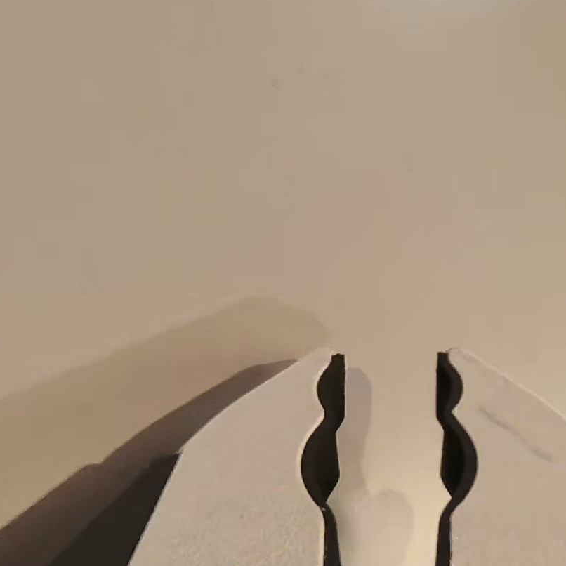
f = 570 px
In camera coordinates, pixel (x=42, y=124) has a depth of 15.0 centimeters.
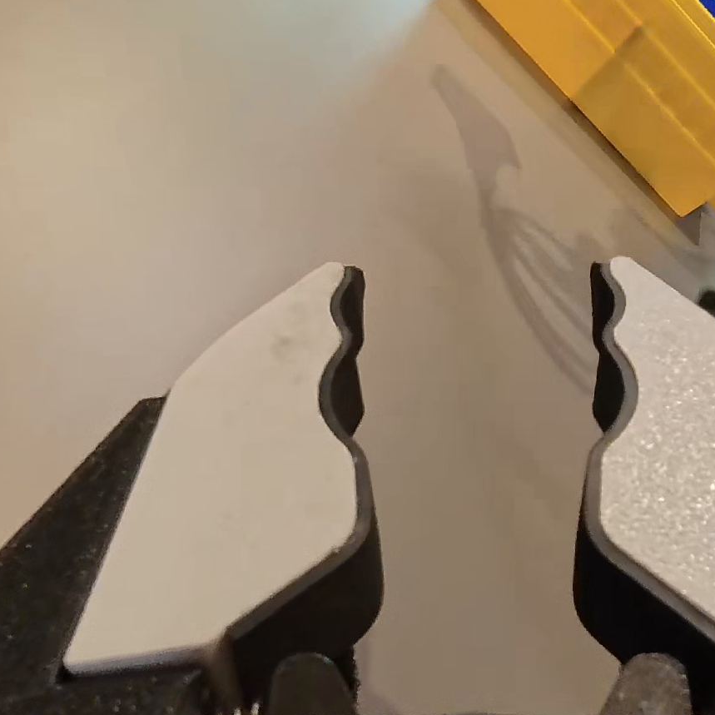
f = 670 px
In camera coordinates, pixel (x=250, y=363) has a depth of 10.3 centimeters.
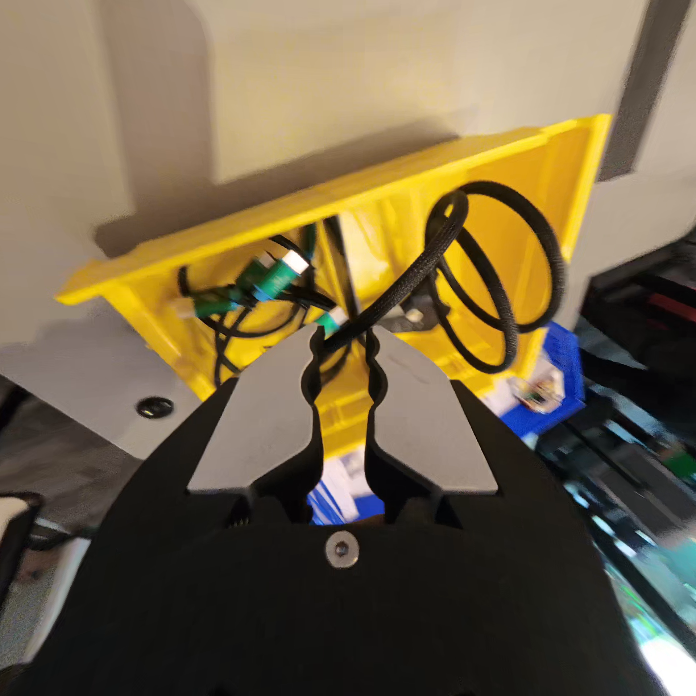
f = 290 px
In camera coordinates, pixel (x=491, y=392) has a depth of 64.1 centimeters.
